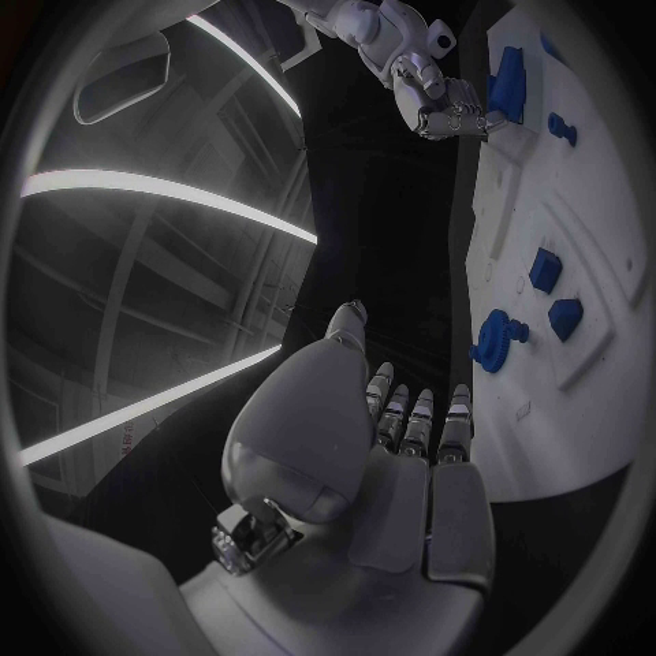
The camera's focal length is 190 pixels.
Euclidean distance the blue knob seen at (499, 336) to the surface at (491, 271) (cm) = 9.4
the surface at (479, 428) z-depth (cm) = 15.2
distance the surface at (196, 217) to the surface at (479, 428) (cm) = 252.6
